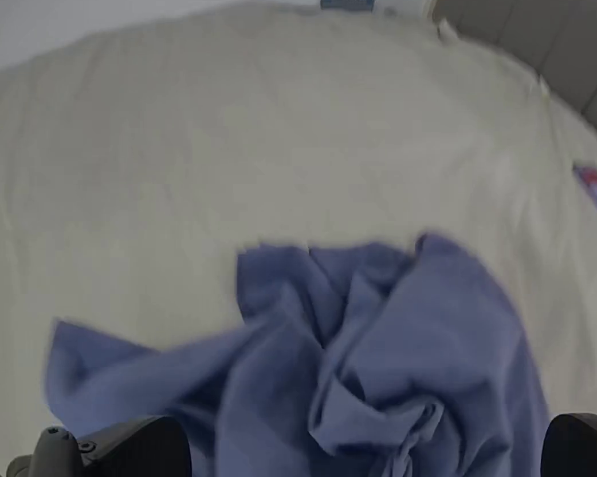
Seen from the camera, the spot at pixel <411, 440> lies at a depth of 144 mm.
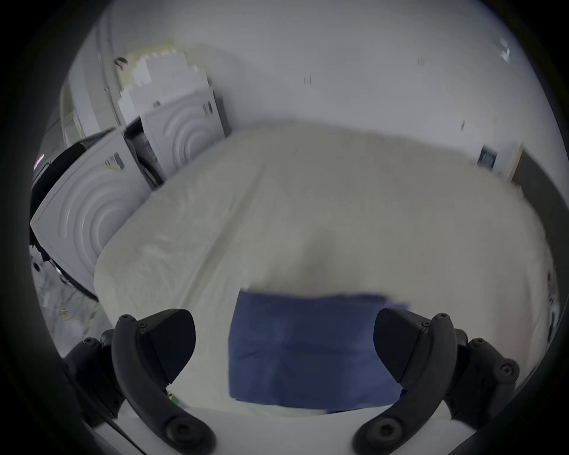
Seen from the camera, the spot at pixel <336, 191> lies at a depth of 451 mm.
